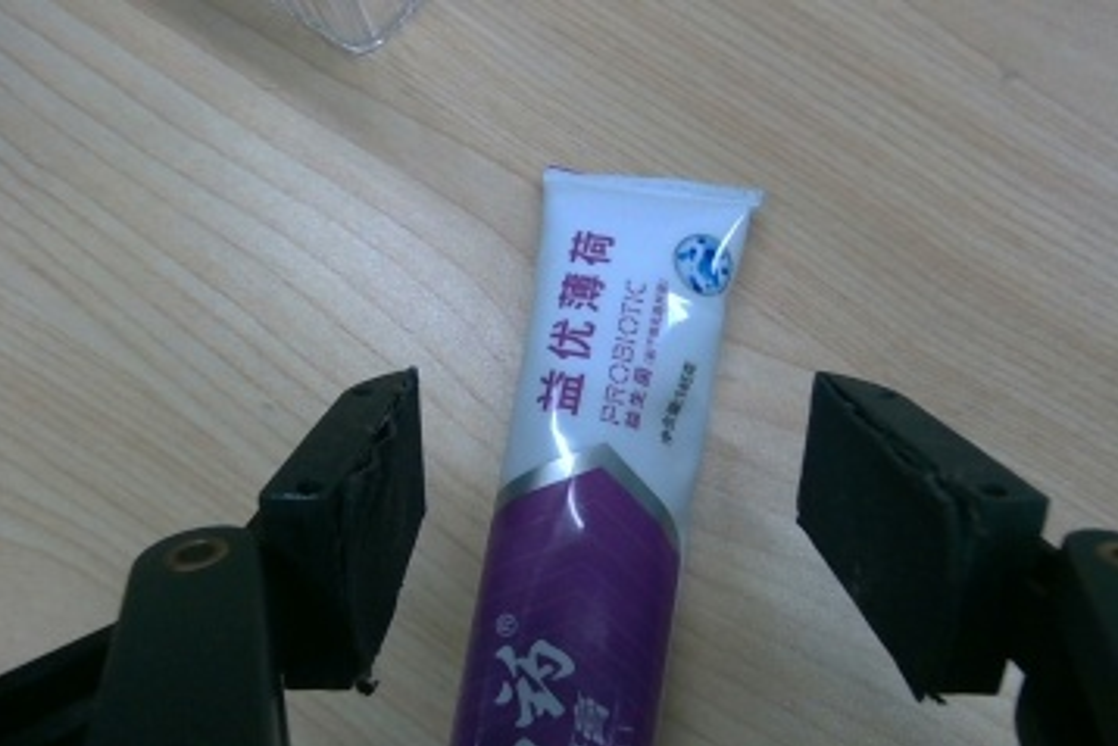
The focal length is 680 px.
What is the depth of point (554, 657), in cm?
11.0
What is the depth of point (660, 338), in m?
0.127
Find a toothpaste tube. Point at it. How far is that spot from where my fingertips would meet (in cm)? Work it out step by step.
Where the fingertips would meet: pixel (608, 413), depth ≈ 11.2 cm
Toothpaste tube: pixel (641, 235), depth ≈ 13.3 cm
Forward = object depth - fingertip depth = 13.3 - 11.2 = 2.1 cm
Right of the fingertips ≈ 0.8 cm
Down from the fingertips ≈ -3.4 cm
Straight-line distance = √(forward² + right² + down²) = √(2.1² + 0.8² + (-3.4)²) = 4.1 cm
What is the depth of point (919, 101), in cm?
15.5
